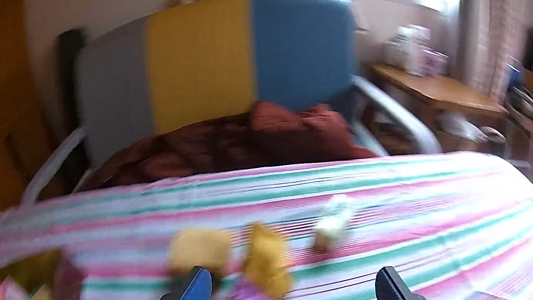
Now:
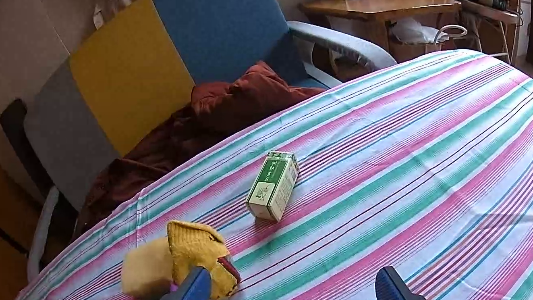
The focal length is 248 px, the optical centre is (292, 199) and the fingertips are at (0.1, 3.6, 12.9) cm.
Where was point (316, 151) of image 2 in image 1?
[368, 207]
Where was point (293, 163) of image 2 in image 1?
[351, 210]
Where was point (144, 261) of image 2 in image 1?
[201, 244]
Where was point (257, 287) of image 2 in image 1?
[304, 299]
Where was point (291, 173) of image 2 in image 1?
[350, 217]
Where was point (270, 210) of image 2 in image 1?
[327, 241]
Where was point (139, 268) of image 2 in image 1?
[196, 249]
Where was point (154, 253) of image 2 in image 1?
[213, 240]
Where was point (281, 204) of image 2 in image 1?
[335, 239]
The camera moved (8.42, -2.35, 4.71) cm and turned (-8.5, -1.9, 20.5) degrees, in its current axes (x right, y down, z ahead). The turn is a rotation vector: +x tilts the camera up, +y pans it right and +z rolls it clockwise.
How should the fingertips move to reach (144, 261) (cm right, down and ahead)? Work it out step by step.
Same point in image 1: (201, 244)
Lens distortion: too large to triangulate
Depth by eye ≈ 22.7 cm
Right of the camera ≈ -16.1 cm
Down from the camera ≈ 6.7 cm
Offset = (right, down, depth) - fingertips = (-16.1, 6.7, 22.7) - (0.1, 3.6, 12.9) = (-16.2, 3.1, 9.8) cm
Is that point where the fingertips would close? no
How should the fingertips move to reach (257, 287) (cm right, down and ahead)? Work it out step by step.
Same point in image 1: (304, 299)
Lens distortion: small
Corrected for the turn = (304, 299) rotated by (8.5, 1.9, -20.5) degrees = (338, 248)
Shift in x = 338 - 257 = 81 px
Pixels from centre = 338 - 292 = 46 px
Depth = (focal length · move right - pixels from centre · move ahead) / shift = (248 · 8.42 - 46 · 4.71) / 81 = (2088.16 - 216.66) / 81 = 1871.5 / 81 = 23.1 cm
Right of the camera ≈ -3.4 cm
Down from the camera ≈ 8.6 cm
Offset = (right, down, depth) - fingertips = (-3.4, 8.6, 23.1) - (0.1, 3.6, 12.9) = (-3.5, 5.0, 10.2) cm
Is that point where the fingertips would close? no
